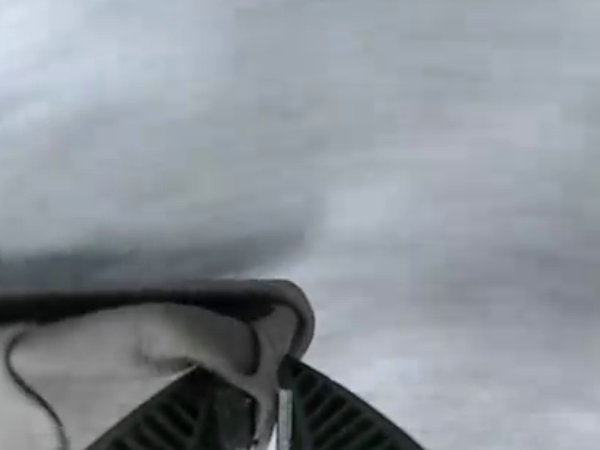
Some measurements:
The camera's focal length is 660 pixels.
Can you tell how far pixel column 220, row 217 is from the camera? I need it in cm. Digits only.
14.7

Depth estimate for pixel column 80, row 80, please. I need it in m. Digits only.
0.131

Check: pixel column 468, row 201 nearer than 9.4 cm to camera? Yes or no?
No

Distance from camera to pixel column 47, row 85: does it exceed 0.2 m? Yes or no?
No

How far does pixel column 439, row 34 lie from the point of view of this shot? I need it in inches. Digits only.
5.0

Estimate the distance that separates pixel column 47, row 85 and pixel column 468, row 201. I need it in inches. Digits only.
3.6

